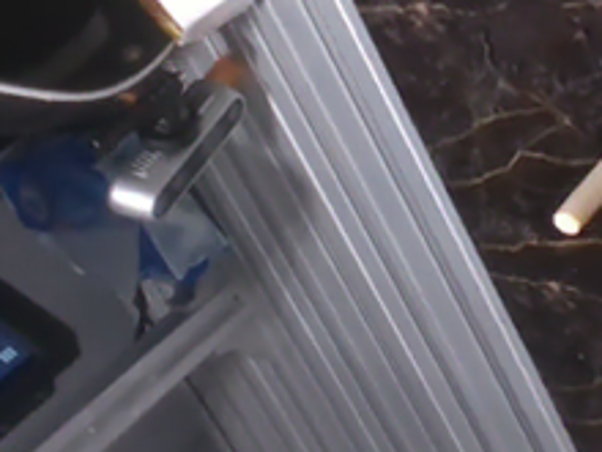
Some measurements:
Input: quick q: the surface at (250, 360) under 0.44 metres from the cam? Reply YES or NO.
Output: NO
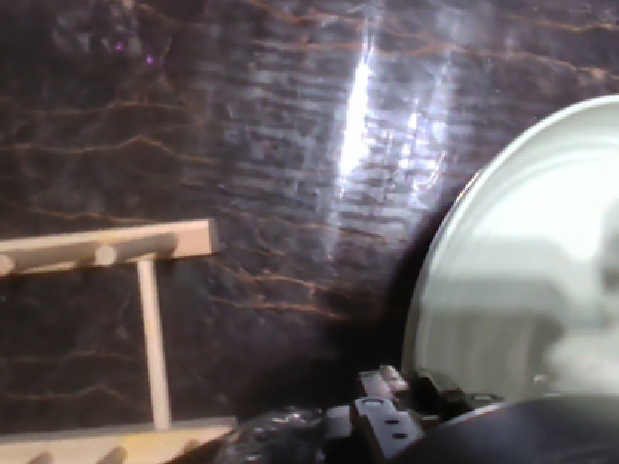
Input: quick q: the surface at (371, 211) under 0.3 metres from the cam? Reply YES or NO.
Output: NO
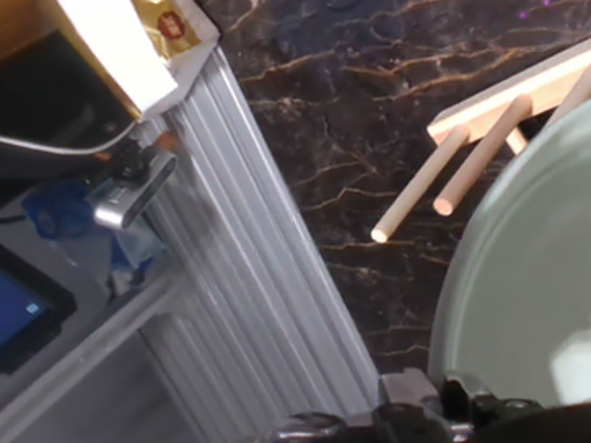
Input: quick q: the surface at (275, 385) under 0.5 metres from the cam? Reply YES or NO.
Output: NO
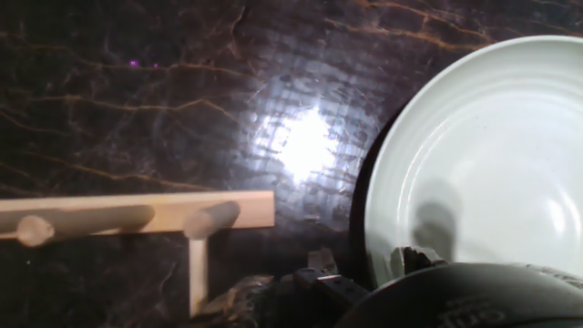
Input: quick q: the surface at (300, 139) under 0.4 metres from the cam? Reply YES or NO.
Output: YES
